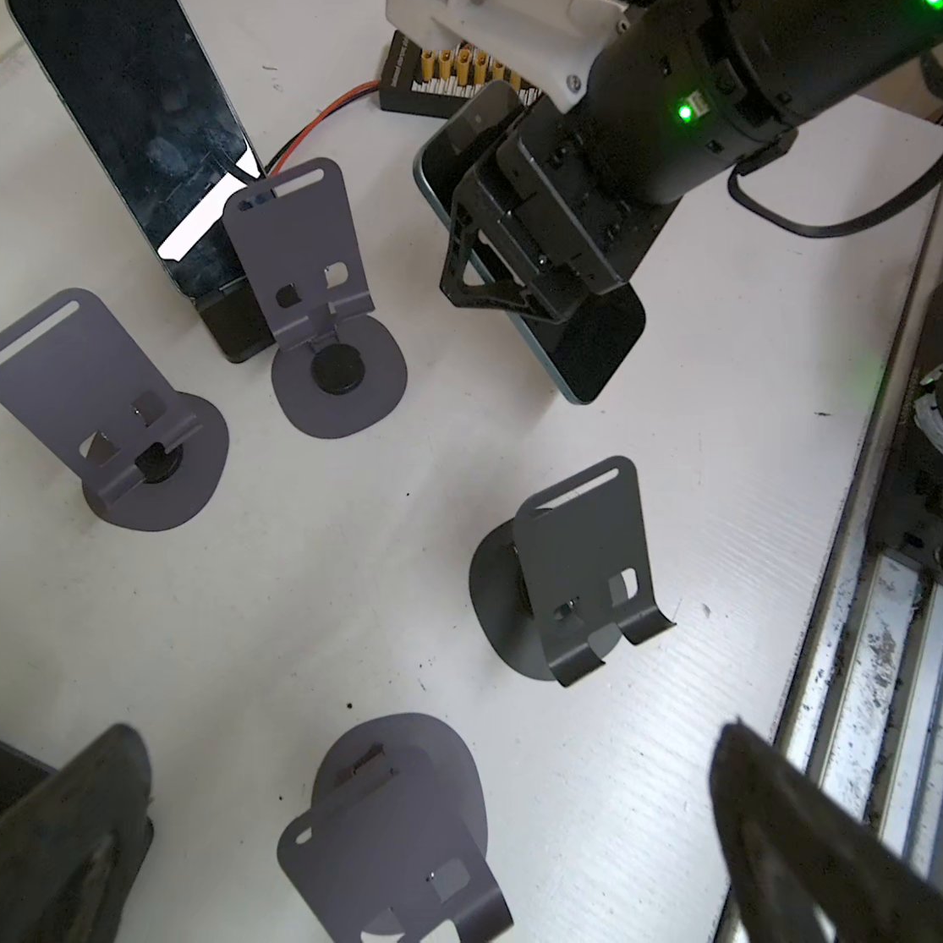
Question: What does the grey phone stand at (143,441) measure lengthwise?
Answer: 12.9 centimeters

Question: For a two-finger grasp, how wide is the black holder at (290,226)?
Answer: 5.8 centimeters

Question: Tell me how long the black holder at (290,226) is, end to end.
Answer: 14.4 centimeters

